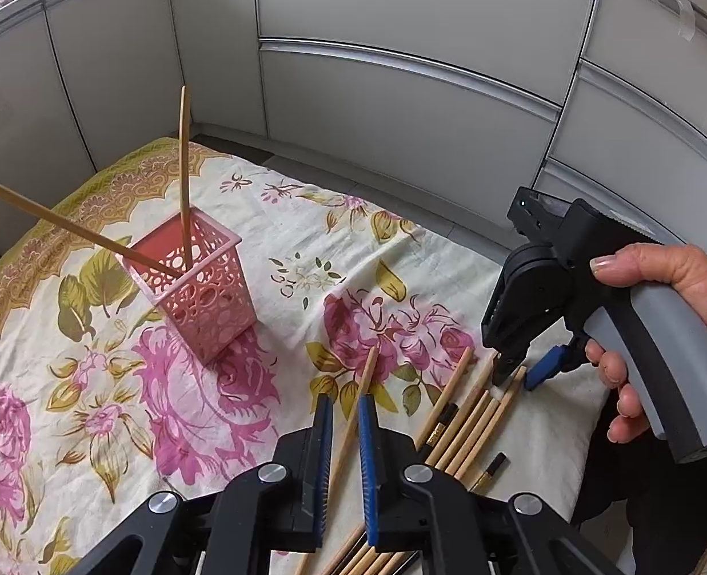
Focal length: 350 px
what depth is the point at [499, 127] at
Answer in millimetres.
608
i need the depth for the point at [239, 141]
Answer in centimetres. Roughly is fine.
108
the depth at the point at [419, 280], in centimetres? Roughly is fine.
35
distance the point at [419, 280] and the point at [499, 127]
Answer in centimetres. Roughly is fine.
46
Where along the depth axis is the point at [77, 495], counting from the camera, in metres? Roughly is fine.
0.19
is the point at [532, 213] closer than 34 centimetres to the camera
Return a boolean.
true
